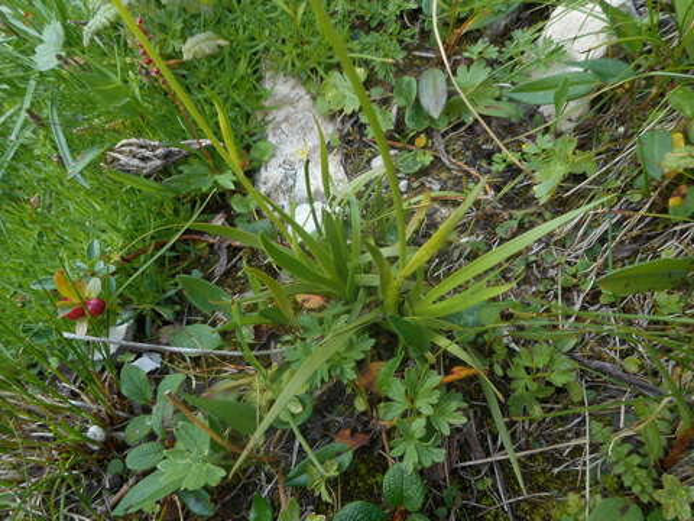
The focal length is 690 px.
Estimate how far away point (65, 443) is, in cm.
29.4
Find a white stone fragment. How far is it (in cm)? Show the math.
Location: (295, 145)
Edge pixels: (286, 77), (302, 201)
Size in the image = √((302 − 286)² + (201 − 77)²) = 125 px
True size ≈ 6.6 cm
Depth = focal length × true size / size in the image = 690 × 6.6 / 125 = 36.4 cm
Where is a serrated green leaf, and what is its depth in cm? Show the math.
Location: (148, 492)
Edge pixels: (113, 513), (181, 476)
Size in the image = √((181 − 113)² + (513 − 476)²) = 77 px
True size ≈ 3.0 cm
Depth = focal length × true size / size in the image = 690 × 3.0 / 77 = 26.9 cm
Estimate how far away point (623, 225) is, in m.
0.292
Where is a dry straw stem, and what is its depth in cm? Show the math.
Location: (164, 348)
Edge pixels: (62, 333), (276, 353)
Size in the image = √((276 − 62)² + (353 − 333)²) = 215 px
True size ≈ 8.9 cm
Depth = focal length × true size / size in the image = 690 × 8.9 / 215 = 28.6 cm
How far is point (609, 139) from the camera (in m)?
0.306
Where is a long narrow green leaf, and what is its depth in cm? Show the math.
Location: (502, 253)
Edge pixels: (421, 303), (607, 197)
Size in the image = √((607 − 421)² + (303 − 197)²) = 214 px
True size ≈ 7.9 cm
Depth = focal length × true size / size in the image = 690 × 7.9 / 214 = 25.5 cm
